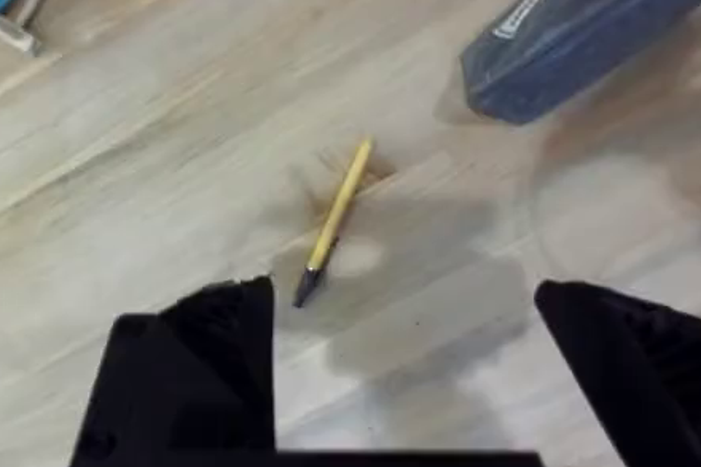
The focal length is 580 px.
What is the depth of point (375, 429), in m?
0.461
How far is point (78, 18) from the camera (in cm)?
50.2
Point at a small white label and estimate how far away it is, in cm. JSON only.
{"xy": [507, 29], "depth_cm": 41.2}
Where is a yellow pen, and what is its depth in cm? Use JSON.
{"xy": [344, 196], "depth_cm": 46.0}
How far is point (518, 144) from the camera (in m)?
0.449
